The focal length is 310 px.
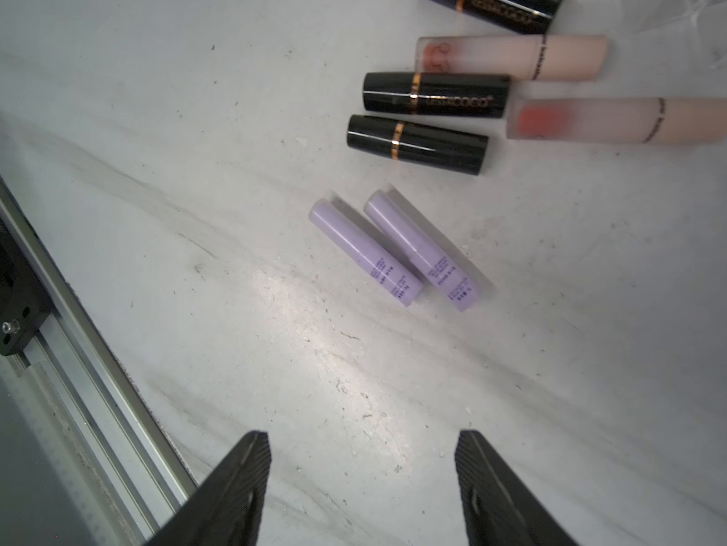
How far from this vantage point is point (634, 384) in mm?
161

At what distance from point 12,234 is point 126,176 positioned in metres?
0.14

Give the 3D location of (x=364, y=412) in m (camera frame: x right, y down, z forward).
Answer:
(0.001, 0.085, 0.200)

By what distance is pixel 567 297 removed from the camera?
0.551 feet

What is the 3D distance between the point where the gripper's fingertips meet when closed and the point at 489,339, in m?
0.11

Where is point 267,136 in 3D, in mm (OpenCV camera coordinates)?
(-66, -88, 211)

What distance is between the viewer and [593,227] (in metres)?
0.16

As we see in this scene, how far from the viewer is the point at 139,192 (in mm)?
241

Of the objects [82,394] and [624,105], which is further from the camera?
[82,394]

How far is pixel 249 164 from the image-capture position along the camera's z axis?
21.6cm

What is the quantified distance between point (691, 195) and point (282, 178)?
9.00 inches

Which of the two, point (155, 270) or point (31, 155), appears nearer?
point (155, 270)

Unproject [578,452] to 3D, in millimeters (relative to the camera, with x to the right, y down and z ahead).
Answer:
(119, 93, 169)

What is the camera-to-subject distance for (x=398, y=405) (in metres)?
0.19

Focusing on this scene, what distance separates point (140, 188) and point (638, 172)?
331 millimetres

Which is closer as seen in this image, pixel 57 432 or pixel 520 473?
pixel 520 473

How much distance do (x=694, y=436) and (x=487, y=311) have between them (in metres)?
0.11

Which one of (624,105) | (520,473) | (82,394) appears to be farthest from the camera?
(82,394)

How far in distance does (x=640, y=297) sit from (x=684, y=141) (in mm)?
72

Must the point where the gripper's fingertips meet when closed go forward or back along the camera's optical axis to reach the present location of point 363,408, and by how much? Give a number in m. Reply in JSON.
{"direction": "forward", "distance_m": 0.105}

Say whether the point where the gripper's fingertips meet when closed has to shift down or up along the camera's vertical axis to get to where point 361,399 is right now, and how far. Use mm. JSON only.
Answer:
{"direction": "down", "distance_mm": 27}

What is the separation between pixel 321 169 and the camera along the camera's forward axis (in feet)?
0.67

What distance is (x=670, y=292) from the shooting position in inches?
6.15

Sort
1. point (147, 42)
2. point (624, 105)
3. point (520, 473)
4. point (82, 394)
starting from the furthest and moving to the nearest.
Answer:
point (82, 394) > point (147, 42) > point (520, 473) > point (624, 105)

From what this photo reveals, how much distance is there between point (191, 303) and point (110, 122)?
0.16 m

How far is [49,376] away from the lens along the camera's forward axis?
0.28 m

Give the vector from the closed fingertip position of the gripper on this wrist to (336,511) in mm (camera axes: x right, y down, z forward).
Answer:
(-18, 99, 111)
